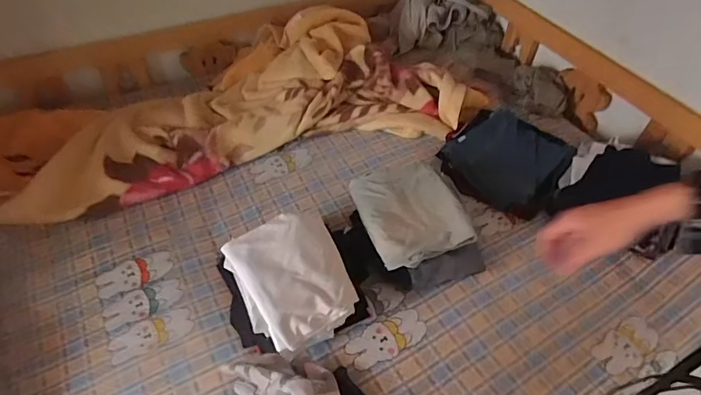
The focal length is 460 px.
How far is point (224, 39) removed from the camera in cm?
161.8

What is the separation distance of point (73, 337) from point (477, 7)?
163.9 centimetres

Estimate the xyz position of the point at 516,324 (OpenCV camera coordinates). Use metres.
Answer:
(0.390, 0.298, 1.087)

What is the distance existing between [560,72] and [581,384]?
1024mm

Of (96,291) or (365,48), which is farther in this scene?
(365,48)

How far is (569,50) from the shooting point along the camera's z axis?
1.589m

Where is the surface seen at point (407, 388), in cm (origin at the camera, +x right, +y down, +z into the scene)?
(12.0, 40.4, 97.7)

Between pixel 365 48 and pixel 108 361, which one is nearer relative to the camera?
pixel 108 361

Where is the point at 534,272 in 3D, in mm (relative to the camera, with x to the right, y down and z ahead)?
(466, 190, 1172)

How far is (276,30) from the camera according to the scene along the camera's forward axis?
1.627 m

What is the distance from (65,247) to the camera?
117.6 cm

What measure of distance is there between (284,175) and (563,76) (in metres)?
0.986

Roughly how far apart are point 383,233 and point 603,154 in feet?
2.225

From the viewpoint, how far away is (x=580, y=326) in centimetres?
108.3

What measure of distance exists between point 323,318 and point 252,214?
0.435 meters

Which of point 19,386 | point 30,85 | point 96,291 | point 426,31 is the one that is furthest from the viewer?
point 426,31

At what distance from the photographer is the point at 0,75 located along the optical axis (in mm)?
1380

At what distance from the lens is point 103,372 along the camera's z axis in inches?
38.81

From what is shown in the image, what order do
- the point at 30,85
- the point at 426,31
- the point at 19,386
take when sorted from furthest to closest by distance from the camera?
1. the point at 426,31
2. the point at 30,85
3. the point at 19,386

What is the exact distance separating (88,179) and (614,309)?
1391 mm

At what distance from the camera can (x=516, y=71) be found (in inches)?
63.38

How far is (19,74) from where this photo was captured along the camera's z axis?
4.606 ft

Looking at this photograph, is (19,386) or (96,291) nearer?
(19,386)
